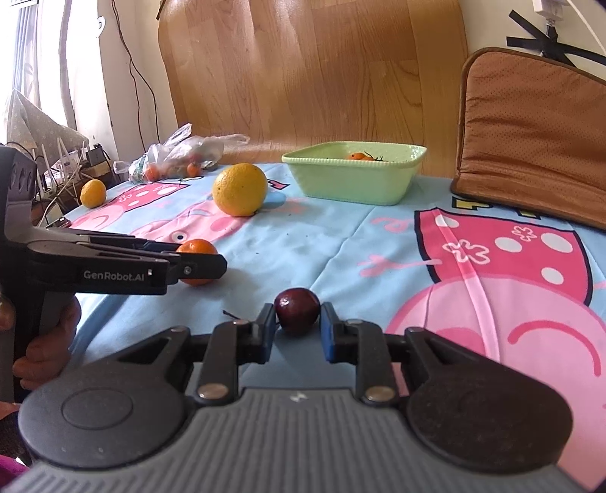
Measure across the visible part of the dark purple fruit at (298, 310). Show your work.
Physical size ≈ 2.5 cm
Opposite edges: (291, 288), (306, 332)
Apparent size = √((306 − 291)² + (332 − 288)²) = 46 px
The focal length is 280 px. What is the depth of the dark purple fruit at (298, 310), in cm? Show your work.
Distance = focal length × physical size / apparent size = 280 × 2.5 / 46 = 15.2 cm
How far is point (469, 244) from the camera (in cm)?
21.6
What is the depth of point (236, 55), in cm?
53.6
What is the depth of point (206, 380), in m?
0.060
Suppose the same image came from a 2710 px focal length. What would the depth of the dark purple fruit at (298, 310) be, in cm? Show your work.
Distance = focal length × physical size / apparent size = 2710 × 2.5 / 46 = 147.3 cm
